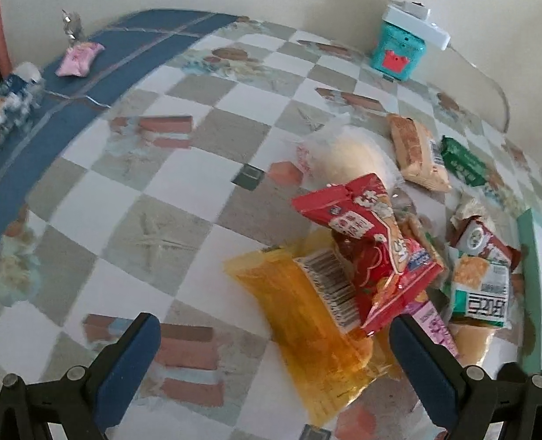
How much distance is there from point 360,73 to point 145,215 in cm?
37.4

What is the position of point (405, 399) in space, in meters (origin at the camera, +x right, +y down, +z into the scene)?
(0.097, 0.127, 0.145)

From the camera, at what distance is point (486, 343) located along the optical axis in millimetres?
144

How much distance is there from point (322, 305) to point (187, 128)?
0.203 meters

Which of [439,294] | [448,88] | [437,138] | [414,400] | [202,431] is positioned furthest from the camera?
[448,88]

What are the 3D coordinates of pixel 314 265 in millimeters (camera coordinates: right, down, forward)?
(24, 25, 148)

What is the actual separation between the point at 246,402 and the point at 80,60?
45.0 centimetres

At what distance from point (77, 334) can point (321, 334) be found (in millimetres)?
158

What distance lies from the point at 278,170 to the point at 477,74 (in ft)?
1.592

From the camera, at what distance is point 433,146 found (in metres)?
0.244

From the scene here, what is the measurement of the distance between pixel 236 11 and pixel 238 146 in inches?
16.72

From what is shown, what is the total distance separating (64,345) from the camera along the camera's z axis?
13.0cm

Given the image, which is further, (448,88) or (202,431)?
(448,88)

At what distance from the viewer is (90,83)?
0.274 meters

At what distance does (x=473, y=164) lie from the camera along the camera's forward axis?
0.262 m

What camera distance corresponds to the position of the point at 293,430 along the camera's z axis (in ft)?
0.423

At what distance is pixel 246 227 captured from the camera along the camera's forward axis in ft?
0.649

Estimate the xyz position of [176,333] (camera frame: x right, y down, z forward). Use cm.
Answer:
(-6.0, 7.0, 15.2)

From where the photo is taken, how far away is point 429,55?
0.381 metres

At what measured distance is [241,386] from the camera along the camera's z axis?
140 mm

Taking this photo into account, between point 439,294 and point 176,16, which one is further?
point 176,16

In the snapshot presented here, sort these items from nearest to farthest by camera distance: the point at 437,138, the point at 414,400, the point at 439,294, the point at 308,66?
the point at 414,400, the point at 439,294, the point at 437,138, the point at 308,66

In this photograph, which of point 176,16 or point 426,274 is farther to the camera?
point 176,16
